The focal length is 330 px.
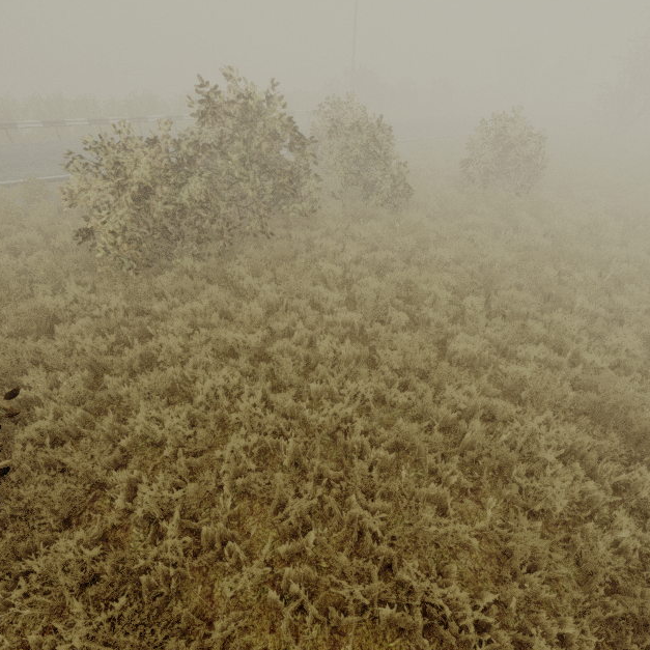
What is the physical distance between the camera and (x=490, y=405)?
499cm

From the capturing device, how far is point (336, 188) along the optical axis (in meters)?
13.0

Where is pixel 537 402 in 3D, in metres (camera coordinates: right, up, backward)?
(3.29, -1.20, -5.11)

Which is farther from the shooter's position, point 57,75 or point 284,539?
point 57,75

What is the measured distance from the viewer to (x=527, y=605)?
333 cm

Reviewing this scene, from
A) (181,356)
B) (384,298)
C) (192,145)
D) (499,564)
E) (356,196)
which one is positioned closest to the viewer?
(499,564)

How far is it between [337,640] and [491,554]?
188cm

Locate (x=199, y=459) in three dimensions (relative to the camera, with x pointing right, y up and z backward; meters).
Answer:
(-1.60, -1.73, -4.25)

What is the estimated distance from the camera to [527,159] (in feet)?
43.4

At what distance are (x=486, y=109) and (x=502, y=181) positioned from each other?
107ft

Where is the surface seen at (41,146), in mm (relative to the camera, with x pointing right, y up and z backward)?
(-13207, 8320, -15563)

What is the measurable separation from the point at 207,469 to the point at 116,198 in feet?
19.5

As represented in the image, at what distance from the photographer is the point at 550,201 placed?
12.2 metres

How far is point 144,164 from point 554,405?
8705 mm

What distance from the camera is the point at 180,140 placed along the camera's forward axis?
7645mm

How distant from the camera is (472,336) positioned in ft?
21.0

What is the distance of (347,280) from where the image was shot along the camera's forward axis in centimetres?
813

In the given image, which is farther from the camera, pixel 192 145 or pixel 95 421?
pixel 192 145

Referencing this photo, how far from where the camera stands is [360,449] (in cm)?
423

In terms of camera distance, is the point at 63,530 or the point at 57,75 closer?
the point at 63,530

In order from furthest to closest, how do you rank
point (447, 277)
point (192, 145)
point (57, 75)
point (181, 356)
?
point (57, 75)
point (192, 145)
point (447, 277)
point (181, 356)
